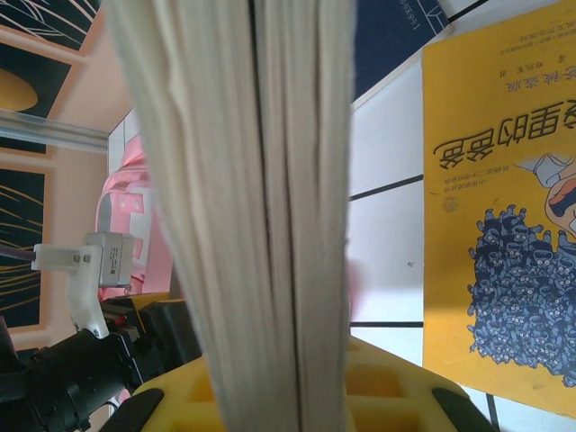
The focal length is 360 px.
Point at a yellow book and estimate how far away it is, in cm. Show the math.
Pixel: (500, 80)
Edges: (499, 24), (499, 395)
Size in the image = 395 - 24 = 371 px
True size ≈ 20.8 cm
Depth = focal length * true size / size in the image = 360 * 20.8 / 371 = 20.2 cm
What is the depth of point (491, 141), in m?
0.20
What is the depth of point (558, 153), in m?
0.18
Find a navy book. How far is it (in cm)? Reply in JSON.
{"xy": [392, 27], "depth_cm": 26.2}
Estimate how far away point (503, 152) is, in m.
0.20
